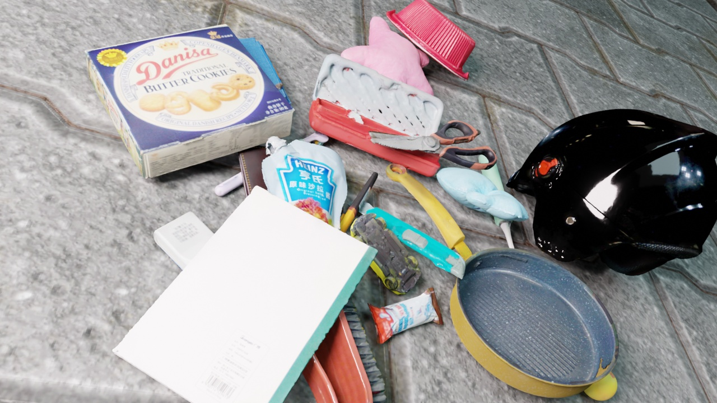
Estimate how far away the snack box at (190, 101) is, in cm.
60.9
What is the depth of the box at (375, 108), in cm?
75.0
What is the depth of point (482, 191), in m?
0.69
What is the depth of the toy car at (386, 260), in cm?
60.8
